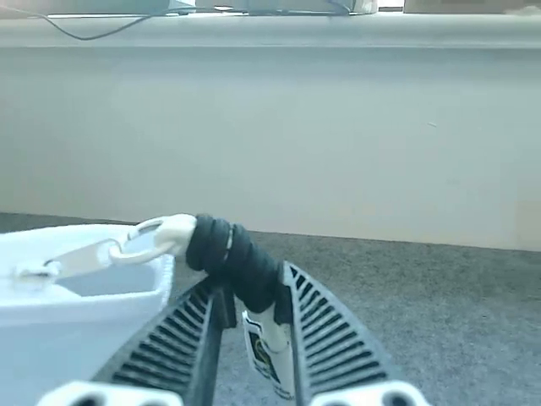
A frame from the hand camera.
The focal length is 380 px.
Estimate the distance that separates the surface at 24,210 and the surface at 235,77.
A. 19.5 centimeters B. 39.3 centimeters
B.
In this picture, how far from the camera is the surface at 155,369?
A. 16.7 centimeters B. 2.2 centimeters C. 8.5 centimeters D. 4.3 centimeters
C.
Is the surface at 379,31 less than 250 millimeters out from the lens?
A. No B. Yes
A.
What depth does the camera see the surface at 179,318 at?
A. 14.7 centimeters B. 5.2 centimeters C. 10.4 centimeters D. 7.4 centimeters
C.
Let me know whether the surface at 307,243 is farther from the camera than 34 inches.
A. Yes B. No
B.
